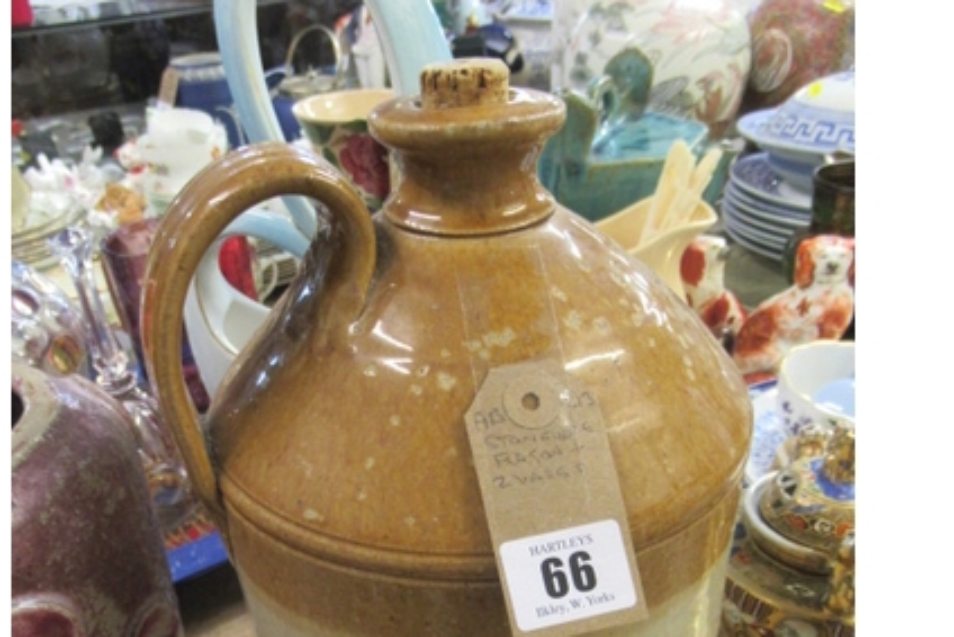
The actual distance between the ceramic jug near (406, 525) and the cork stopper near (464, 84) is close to 0.180 m.
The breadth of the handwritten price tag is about 0.053 m.
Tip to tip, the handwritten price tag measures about 0.108 m.
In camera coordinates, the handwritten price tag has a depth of 0.545 m.
